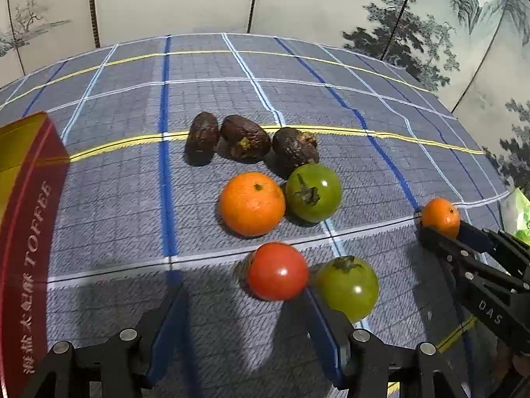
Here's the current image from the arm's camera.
Suppose I mirror this picture across its horizontal axis. Would the green tomato @ (349, 288) then appear on the left or right?
1. left
2. right

2. right

Compared with the right side of the image, does the left side show more or less of the green tomato @ (349, 288)?
1. more
2. less

2. less

